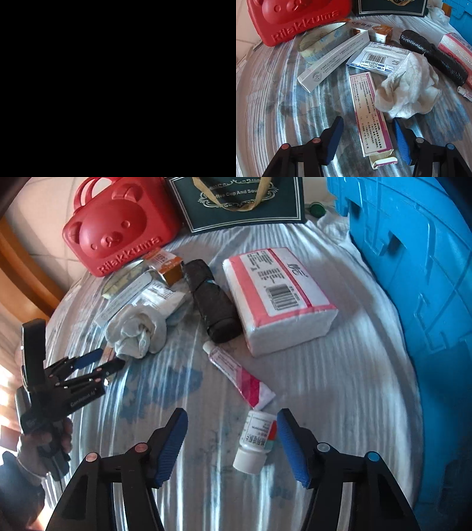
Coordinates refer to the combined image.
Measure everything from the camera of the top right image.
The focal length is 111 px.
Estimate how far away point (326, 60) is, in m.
0.138
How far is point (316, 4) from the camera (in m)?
0.189
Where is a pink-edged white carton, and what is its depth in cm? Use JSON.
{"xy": [370, 111], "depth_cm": 11.3}
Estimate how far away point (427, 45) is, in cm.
16.6
